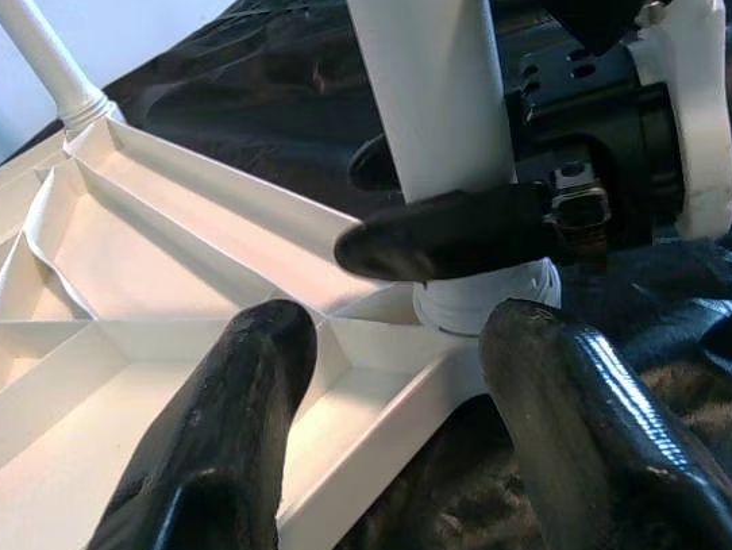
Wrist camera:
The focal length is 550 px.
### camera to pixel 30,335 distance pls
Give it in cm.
25.9 cm

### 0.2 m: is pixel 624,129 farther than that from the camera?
No

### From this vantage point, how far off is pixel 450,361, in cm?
17.3 cm

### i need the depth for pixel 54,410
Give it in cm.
23.9 cm

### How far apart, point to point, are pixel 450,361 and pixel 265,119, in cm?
31.9 cm

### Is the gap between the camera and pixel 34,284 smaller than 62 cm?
Yes

